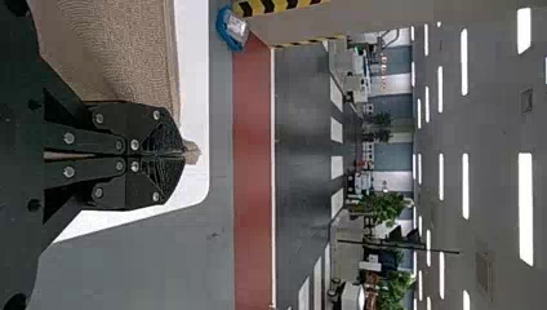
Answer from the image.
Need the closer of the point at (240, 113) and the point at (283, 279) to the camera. the point at (240, 113)
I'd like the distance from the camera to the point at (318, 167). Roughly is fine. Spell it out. five hundred twenty-nine centimetres
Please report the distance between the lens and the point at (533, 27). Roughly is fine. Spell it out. three hundred four centimetres
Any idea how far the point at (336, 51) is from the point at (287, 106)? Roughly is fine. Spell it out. three hundred ninety-one centimetres
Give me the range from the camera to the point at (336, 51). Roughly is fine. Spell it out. six hundred eighty-four centimetres
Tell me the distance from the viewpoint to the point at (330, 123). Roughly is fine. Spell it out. six hundred fifty-nine centimetres
